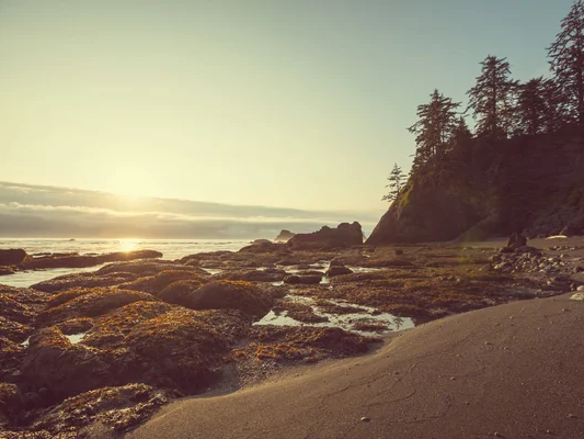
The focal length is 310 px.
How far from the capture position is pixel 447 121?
59.7 m

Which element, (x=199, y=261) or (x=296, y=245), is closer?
(x=199, y=261)

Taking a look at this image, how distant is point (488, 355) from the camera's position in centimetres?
656

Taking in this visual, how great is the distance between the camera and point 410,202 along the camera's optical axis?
56659 millimetres

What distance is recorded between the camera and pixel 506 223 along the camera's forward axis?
4552 centimetres

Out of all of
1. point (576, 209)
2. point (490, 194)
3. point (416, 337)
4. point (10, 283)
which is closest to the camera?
point (416, 337)

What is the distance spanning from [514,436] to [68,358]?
29.1 feet

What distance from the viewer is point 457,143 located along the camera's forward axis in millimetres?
57399

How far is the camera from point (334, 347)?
8.81m

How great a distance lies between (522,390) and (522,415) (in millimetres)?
800

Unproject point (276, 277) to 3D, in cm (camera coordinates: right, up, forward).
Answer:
(-118, -464, 2518)

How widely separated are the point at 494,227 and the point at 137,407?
52.6m

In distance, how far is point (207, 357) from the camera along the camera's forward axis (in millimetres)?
8357

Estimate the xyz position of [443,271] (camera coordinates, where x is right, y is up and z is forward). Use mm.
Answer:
(11415, -3929, 23037)

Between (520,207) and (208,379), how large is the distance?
5200 centimetres

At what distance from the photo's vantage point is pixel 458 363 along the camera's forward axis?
20.8 feet

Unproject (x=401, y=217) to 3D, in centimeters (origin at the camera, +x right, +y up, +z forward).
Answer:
(2040, 28, 5706)

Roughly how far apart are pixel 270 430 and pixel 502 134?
2617 inches

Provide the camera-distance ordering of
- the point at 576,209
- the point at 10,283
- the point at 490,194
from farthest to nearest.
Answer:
1. the point at 490,194
2. the point at 576,209
3. the point at 10,283

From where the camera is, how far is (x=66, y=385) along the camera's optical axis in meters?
7.06

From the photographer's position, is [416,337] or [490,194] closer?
[416,337]

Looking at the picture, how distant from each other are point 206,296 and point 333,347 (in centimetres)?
717

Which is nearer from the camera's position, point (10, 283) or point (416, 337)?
point (416, 337)
